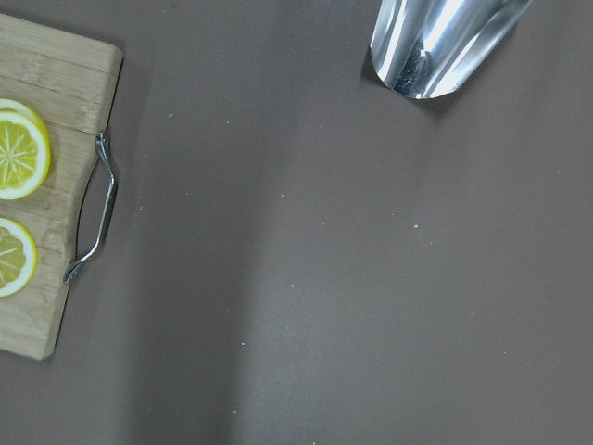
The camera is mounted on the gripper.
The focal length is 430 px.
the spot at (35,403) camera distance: 13.5 inches
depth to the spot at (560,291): 12.9 inches
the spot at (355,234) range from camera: 12.9 inches
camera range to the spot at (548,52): 12.3 inches
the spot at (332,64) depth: 12.4 inches
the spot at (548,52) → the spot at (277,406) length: 13.3 inches
